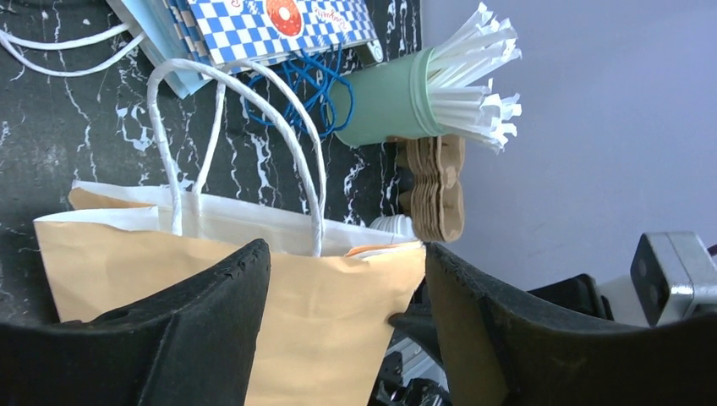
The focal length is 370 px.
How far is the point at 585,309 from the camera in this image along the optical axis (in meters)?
0.216

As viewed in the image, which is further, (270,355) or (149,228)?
(270,355)

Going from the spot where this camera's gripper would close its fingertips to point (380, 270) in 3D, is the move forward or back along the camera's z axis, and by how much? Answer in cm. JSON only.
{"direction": "forward", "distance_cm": 6.2}

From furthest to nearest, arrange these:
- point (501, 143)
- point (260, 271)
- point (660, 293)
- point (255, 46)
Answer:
point (501, 143) → point (255, 46) → point (660, 293) → point (260, 271)

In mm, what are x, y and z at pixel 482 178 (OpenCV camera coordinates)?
(258, -55, 723)

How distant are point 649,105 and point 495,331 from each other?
0.660 meters

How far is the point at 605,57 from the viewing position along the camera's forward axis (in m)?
0.579

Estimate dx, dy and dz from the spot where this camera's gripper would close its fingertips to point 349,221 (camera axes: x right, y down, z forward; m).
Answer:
(-0.001, 0.004, 0.402)

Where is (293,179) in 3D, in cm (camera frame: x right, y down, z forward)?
(-7.4, -3.4, 46.8)

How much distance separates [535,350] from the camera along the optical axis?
6.0 cm

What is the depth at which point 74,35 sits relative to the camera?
0.290 metres

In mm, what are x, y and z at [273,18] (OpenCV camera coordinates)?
(-75, -179, 346)

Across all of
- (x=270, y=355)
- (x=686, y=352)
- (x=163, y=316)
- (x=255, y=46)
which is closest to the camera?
(x=686, y=352)

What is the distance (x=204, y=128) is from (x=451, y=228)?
0.416 meters

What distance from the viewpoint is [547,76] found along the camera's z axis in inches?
24.92

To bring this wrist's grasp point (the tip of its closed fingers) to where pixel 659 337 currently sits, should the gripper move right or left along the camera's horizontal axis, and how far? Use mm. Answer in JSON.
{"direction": "right", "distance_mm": 37}

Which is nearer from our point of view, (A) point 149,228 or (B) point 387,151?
(A) point 149,228

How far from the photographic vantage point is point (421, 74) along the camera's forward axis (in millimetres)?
416

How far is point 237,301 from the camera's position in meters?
0.106

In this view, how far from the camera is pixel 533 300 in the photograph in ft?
0.292

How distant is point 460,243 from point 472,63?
435mm

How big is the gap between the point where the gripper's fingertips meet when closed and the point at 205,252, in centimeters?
8.4

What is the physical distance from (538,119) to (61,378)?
0.728 m

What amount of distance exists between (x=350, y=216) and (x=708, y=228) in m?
0.520

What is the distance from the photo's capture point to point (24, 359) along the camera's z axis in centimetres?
4.2

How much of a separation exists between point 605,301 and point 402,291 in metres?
0.127

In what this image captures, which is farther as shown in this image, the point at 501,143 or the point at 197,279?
the point at 501,143
